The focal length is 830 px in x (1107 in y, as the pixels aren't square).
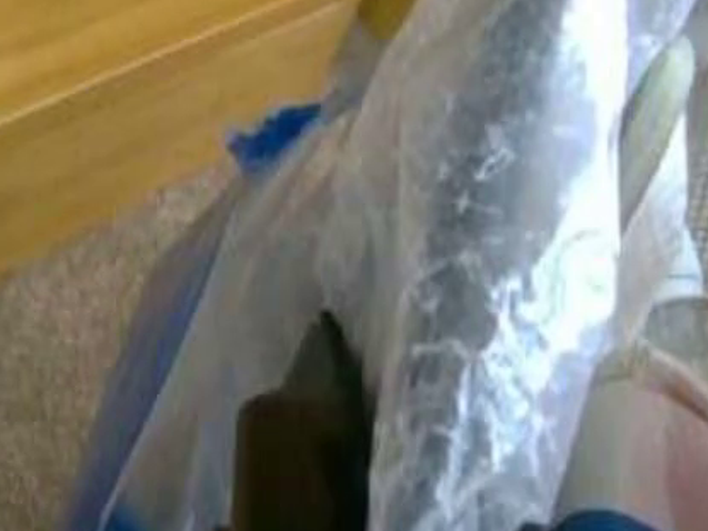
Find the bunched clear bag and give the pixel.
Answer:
(468, 280)

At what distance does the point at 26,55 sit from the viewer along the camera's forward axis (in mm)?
309

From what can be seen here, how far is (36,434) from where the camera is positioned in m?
0.33

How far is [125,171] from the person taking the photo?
14.82 inches

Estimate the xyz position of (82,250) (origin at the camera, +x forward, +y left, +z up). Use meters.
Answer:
(0.379, 0.126, 0.005)

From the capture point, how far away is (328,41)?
45.1 cm

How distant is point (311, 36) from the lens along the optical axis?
17.14 inches

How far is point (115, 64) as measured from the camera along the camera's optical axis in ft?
1.07

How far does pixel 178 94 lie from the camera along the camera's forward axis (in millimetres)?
370

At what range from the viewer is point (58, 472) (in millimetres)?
330
